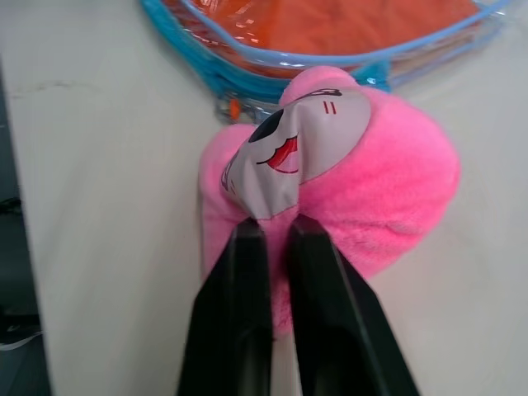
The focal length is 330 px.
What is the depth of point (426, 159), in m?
0.091
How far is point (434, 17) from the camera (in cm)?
18.8
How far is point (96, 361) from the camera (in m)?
0.117
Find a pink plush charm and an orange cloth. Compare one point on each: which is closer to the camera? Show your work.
Pink plush charm: at (351, 158), depth ~ 8.7 cm
Orange cloth: at (361, 24), depth ~ 18.6 cm
Compare the depths: 8.7 < 18.6
Closer to the camera: pink plush charm
